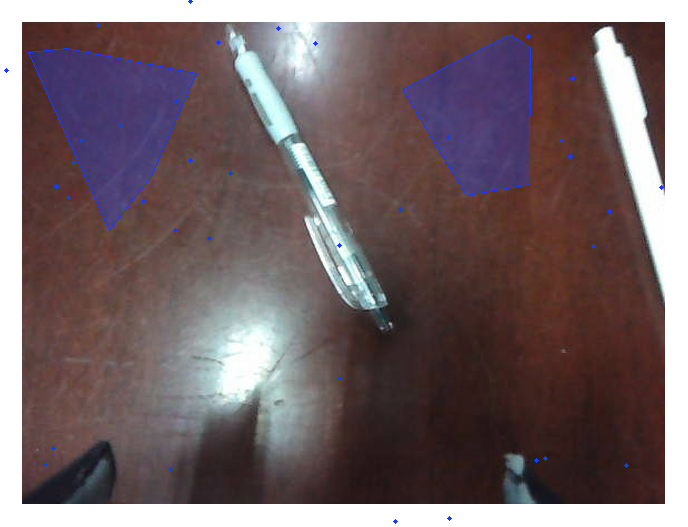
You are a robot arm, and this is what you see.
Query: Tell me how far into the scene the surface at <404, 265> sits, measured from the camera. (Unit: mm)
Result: 201
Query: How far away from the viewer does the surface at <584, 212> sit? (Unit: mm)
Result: 205
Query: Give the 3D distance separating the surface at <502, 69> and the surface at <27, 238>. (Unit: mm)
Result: 206
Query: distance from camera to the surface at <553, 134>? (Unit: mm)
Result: 211
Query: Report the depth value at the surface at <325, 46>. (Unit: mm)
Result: 218
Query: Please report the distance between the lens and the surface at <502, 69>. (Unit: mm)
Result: 216
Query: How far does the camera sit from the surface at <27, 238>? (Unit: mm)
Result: 202
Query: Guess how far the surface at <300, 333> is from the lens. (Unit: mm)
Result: 196
